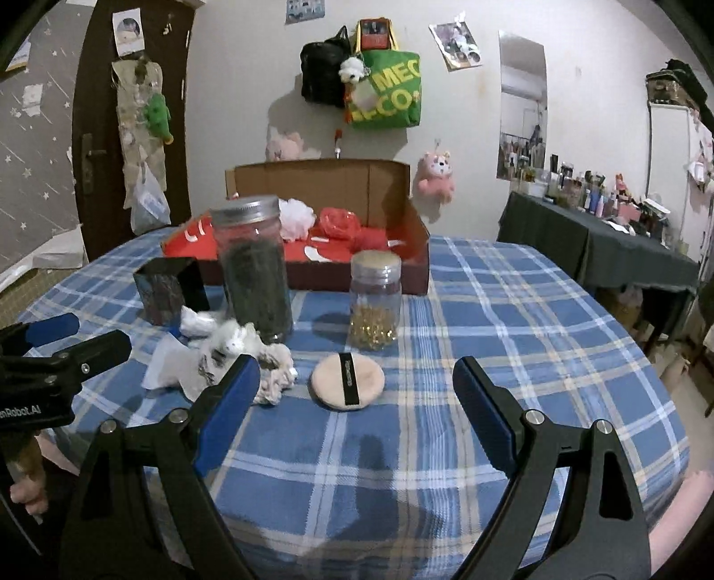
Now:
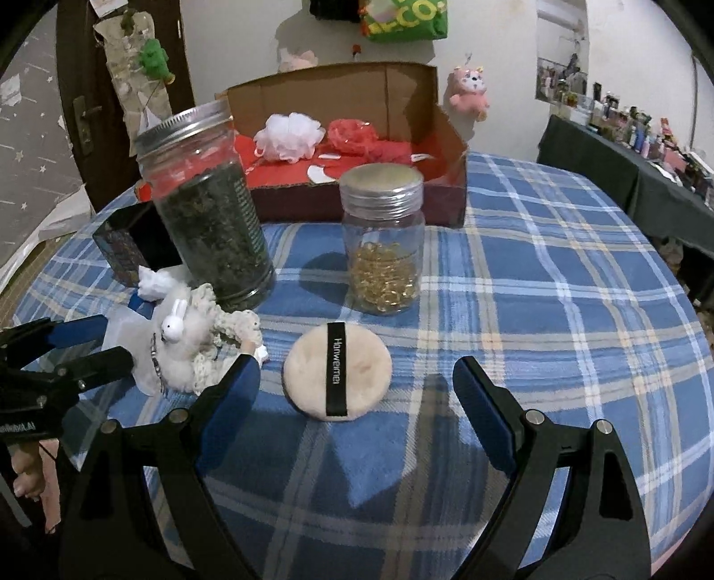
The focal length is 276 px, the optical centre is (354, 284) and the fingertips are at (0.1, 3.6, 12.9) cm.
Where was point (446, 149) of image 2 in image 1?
[414, 237]
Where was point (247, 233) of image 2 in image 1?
[282, 291]
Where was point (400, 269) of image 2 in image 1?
[386, 320]
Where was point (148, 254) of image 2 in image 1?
[186, 299]
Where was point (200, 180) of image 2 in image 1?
[259, 250]
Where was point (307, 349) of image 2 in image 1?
[327, 367]
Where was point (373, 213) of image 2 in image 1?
[372, 280]
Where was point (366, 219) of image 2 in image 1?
[367, 284]
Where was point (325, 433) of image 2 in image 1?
[343, 417]
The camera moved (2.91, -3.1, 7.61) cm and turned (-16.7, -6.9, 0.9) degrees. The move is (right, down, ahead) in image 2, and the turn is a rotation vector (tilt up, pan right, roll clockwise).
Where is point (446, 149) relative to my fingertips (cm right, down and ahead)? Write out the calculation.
Same point in image 1: (414, 237)
Lens distortion: too large to triangulate
Depth by eye ≈ 25.6 cm
Right of the camera ≈ 9.7 cm
Down from the camera ≈ -14.3 cm
Offset = (right, down, depth) − fingertips = (9.7, -14.3, 25.6) − (0.1, 3.6, 12.9) = (9.6, -17.9, 12.7) cm
Would the fingertips close on that exact spot? no
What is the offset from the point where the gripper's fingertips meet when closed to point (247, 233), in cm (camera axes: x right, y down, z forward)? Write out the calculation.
Same point in image 1: (282, 291)
Lens distortion: too large to triangulate
Depth by eye ≈ 15.0 cm
Right of the camera ≈ -6.2 cm
Down from the camera ≈ -3.0 cm
Offset = (right, down, depth) − fingertips = (-6.2, -3.0, 15.0) − (0.1, 3.6, 12.9) = (-6.3, -6.6, 2.1) cm
Would the fingertips close on that exact spot? no
